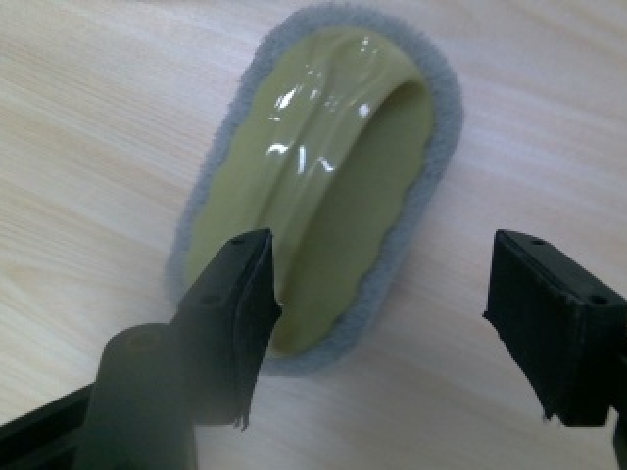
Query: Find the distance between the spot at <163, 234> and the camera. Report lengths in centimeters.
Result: 18.7 cm.
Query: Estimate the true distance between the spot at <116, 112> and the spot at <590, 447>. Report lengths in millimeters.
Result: 244 mm.
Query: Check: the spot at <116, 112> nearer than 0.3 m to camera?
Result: Yes.
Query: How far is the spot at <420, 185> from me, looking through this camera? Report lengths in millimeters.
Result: 150 mm.
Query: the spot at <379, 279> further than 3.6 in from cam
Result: Yes.
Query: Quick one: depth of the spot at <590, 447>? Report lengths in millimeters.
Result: 168 mm.
